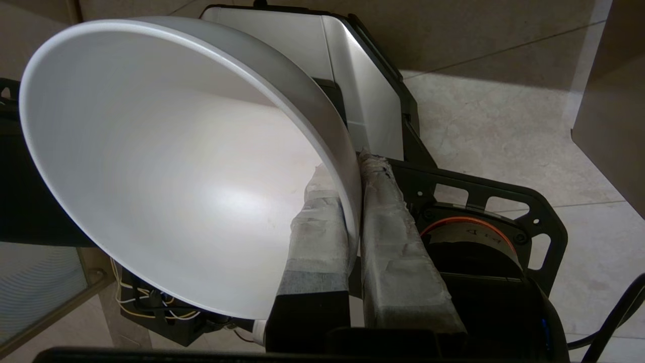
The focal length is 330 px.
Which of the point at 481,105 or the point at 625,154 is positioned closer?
the point at 625,154

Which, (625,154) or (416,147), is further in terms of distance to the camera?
(416,147)

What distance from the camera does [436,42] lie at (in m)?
0.640

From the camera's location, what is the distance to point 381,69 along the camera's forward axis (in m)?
0.479

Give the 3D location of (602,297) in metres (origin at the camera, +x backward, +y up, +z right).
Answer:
(-0.705, -0.252, 0.609)

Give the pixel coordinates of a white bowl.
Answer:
[166,166]

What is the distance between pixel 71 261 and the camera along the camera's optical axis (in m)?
1.286

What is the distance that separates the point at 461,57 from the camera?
0.632 metres

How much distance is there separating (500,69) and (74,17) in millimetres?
1172

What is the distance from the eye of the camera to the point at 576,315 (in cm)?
74.4

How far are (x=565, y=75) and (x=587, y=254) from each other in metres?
0.380

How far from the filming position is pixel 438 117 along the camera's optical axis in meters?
0.693

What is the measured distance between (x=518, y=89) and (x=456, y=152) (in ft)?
0.547

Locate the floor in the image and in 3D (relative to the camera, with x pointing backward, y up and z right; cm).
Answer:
(504, 141), at (-65.9, 8.4, 36.7)

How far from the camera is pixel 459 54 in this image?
631 mm

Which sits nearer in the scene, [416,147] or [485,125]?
[416,147]

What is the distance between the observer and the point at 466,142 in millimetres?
690

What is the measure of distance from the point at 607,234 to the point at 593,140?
0.989ft

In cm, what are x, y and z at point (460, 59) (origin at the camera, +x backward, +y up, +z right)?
(-63.3, 24.2, 26.7)
